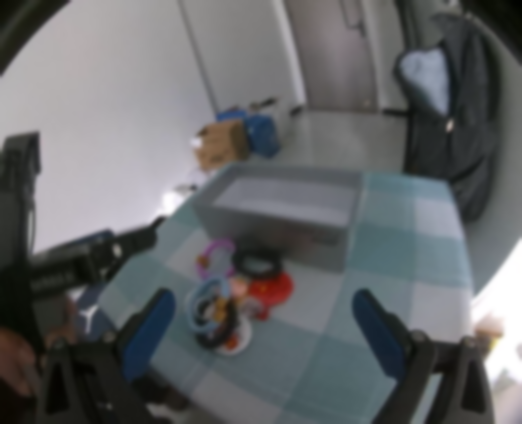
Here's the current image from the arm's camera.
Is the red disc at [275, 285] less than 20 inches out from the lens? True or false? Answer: True.
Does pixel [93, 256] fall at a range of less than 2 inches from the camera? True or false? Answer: False.
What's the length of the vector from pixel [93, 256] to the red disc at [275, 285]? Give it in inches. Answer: 6.3 inches.
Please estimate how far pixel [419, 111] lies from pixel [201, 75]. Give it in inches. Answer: 51.1 inches.
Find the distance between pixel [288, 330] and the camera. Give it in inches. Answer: 6.3 inches.
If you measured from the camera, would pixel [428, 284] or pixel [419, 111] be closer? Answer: Pixel [428, 284].
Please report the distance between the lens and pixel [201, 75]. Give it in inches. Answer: 44.6 inches.
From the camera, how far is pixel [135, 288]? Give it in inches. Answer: 9.4 inches.
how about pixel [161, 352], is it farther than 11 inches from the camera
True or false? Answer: False.
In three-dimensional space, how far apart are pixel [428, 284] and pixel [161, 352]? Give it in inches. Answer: 10.8 inches.
